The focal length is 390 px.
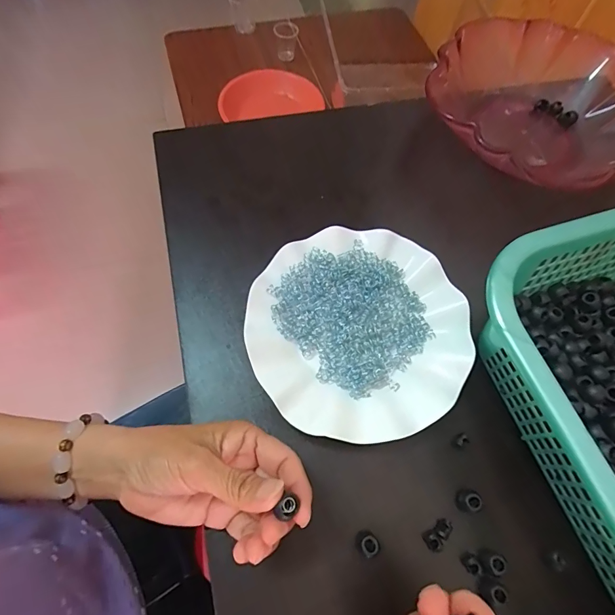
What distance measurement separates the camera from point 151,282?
121.1cm

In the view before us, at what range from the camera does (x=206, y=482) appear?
0.749 feet

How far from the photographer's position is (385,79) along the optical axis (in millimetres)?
799

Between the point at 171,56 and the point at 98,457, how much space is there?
2.595 ft

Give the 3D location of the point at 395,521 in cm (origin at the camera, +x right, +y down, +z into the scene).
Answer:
(6.6, 15.9, 28.7)

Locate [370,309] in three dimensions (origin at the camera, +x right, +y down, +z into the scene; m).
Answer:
(0.055, 0.002, 0.336)

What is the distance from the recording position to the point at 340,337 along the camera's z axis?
327 millimetres

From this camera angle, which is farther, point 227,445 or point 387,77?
point 387,77

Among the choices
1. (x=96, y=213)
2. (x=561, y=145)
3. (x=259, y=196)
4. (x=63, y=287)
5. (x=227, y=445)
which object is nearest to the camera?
(x=227, y=445)

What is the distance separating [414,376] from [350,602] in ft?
0.547

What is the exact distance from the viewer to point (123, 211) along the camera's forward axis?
4.196 feet

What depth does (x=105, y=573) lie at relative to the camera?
299 millimetres

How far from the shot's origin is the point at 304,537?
10.94 inches

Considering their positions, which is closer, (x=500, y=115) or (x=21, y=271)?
(x=500, y=115)

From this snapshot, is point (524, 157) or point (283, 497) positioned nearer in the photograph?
point (283, 497)

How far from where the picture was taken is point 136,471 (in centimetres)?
24.2

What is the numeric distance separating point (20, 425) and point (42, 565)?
0.097m

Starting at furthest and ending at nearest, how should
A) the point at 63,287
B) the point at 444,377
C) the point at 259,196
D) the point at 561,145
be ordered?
the point at 63,287
the point at 561,145
the point at 259,196
the point at 444,377

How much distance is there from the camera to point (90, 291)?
112.4cm

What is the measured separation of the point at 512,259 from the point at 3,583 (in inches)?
14.25

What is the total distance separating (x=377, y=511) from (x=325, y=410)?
0.274 ft

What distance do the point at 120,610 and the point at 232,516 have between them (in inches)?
5.12

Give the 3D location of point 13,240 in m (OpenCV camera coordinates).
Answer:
(-0.834, -0.189, 1.093)
